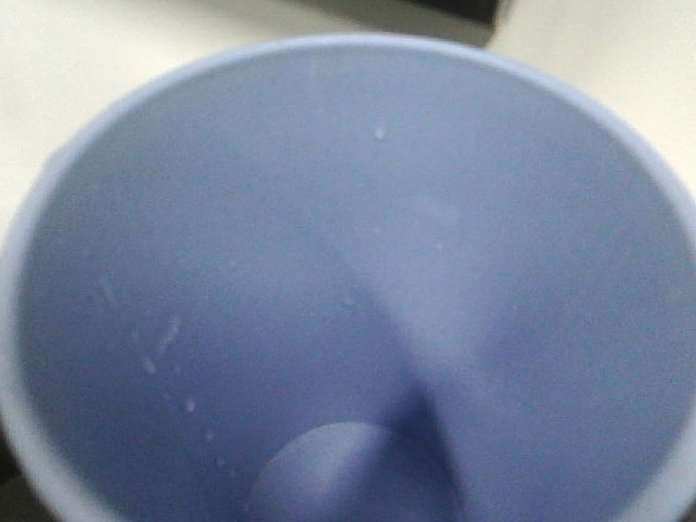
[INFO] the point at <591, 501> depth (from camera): 2.8 in.
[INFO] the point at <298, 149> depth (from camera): 4.4 in.
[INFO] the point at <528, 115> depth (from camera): 4.1 in.
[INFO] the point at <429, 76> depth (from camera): 4.4 in.
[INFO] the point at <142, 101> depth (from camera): 3.5 in.
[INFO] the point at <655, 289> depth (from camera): 3.0 in.
